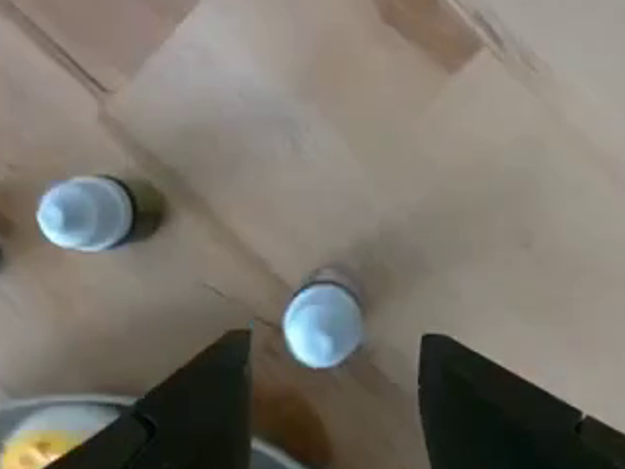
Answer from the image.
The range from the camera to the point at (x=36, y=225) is 18.0 centimetres.
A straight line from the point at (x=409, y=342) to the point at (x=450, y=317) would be 1.3 centimetres long.
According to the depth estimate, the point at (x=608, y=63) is 16.5 centimetres from the camera.
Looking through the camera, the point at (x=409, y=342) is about 17.4 centimetres away.
